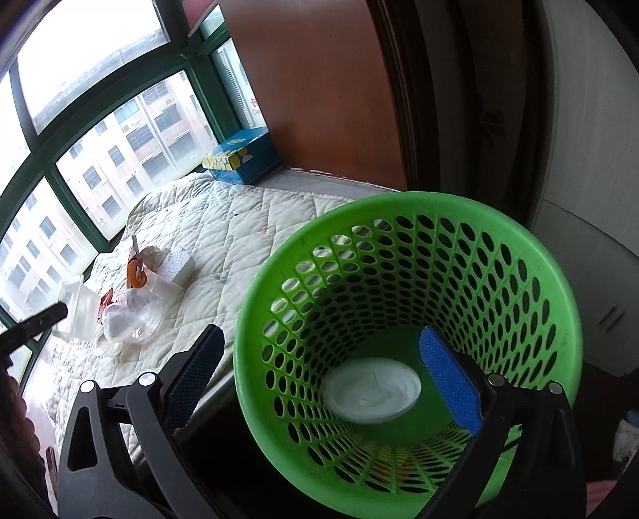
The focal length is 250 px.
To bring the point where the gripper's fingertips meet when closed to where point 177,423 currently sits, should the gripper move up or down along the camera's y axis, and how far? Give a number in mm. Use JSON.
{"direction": "down", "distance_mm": 20}

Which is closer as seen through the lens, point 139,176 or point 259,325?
point 259,325

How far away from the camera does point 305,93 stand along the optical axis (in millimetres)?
315

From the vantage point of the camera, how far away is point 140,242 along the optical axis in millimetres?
537

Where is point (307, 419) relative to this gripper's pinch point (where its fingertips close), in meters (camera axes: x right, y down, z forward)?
(-0.013, 0.101, 0.048)

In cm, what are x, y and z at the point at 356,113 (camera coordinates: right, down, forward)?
(4.6, -19.4, 28.7)

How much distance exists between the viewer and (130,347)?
0.279m

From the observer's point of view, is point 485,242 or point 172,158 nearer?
point 485,242

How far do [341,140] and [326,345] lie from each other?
0.294m

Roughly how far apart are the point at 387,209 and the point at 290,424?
212mm

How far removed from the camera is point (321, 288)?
0.264m

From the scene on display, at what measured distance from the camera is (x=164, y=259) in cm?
35.9

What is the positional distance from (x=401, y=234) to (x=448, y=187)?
0.262 metres

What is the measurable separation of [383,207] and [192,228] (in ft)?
1.301

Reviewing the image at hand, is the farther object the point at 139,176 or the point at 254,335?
the point at 139,176

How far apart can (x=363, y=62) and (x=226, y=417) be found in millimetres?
442

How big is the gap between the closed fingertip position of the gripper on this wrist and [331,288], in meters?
0.145

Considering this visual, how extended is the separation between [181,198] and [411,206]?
63.8 cm

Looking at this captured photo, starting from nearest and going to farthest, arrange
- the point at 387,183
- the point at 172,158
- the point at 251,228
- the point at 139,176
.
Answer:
the point at 387,183 < the point at 251,228 < the point at 139,176 < the point at 172,158

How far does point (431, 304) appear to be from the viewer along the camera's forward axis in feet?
1.038

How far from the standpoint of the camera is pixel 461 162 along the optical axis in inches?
18.72

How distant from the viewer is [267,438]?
11.7 centimetres

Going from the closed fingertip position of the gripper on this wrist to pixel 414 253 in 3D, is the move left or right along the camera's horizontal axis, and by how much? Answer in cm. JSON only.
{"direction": "right", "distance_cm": 10.4}

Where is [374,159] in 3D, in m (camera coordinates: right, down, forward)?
(0.075, -0.142, 0.327)

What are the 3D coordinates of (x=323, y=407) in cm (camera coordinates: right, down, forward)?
(0.1, 16.5, 23.8)

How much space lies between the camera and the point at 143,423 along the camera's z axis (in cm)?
4.3

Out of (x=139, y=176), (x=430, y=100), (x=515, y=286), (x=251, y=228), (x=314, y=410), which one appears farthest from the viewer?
(x=139, y=176)
